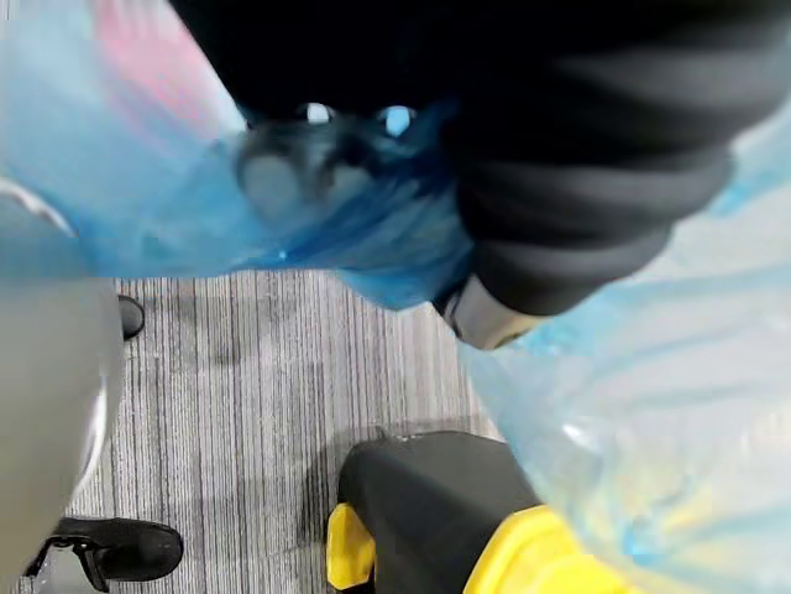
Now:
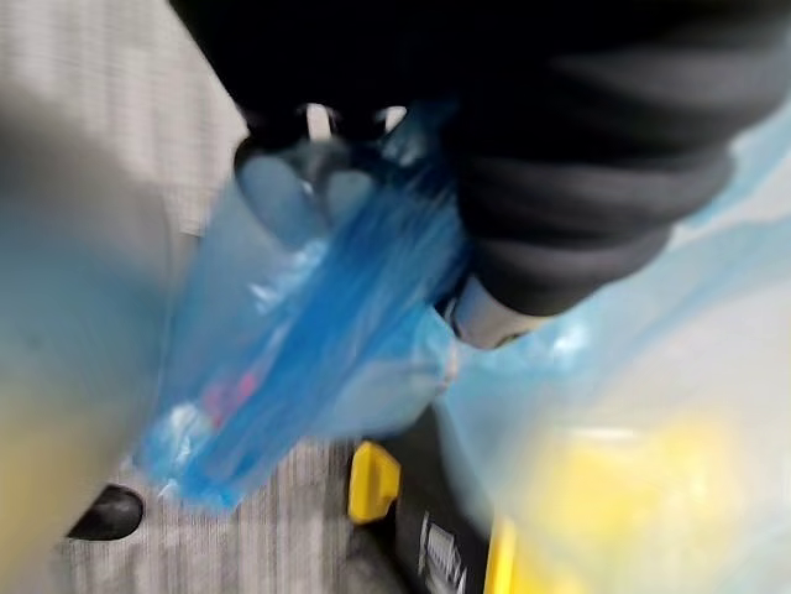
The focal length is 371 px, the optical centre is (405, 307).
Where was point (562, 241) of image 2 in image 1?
on the gripper
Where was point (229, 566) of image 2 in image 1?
out of view
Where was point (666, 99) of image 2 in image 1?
on the gripper
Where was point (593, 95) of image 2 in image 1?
on the gripper
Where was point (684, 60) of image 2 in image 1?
on the gripper
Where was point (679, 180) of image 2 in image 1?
on the gripper
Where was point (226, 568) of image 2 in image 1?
out of view
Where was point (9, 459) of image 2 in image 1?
out of view
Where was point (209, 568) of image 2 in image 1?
out of view
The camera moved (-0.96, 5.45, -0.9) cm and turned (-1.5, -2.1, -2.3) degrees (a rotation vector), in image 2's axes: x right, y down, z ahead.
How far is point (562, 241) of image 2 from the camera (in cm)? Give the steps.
Same point in image 1: it moves with the camera, so can't triangulate
Depth by eye ~ 5.7 cm
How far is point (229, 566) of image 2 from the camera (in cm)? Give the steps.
Same point in image 1: out of view, so can't triangulate
Depth by eye ~ 60.3 cm
